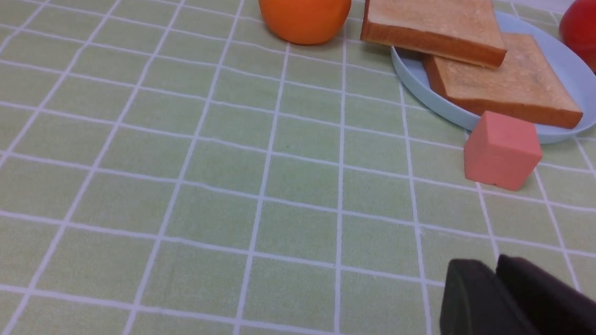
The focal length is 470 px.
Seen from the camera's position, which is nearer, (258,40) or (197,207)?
(197,207)

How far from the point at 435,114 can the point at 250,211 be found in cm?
17.8

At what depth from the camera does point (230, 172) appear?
289mm

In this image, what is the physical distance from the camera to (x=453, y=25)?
15.38 inches

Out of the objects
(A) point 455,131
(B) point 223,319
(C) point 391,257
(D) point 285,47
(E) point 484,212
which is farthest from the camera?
(D) point 285,47

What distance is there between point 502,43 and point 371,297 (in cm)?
25.2

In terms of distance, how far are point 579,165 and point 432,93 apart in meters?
0.124

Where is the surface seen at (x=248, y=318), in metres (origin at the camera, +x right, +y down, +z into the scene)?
(-0.023, 0.072, 0.225)

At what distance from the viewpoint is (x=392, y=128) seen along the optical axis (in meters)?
0.348

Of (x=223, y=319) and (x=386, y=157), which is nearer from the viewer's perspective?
(x=223, y=319)

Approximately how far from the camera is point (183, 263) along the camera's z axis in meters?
0.240

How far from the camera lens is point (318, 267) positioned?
25.3 centimetres

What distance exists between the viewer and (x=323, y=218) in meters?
0.277

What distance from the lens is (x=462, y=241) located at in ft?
0.931

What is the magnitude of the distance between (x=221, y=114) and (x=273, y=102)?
0.041 meters

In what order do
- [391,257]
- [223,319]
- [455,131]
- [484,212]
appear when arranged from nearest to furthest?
[223,319] → [391,257] → [484,212] → [455,131]

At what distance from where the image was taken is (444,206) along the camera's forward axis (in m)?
0.302

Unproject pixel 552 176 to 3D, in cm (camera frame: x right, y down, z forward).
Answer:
(18.4, 0.7, 34.2)

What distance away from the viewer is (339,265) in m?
0.256

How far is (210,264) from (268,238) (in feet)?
0.115

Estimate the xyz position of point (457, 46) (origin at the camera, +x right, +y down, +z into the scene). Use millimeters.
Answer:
(127, -96, 380)

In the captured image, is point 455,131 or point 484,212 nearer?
point 484,212

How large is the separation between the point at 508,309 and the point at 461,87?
302 mm
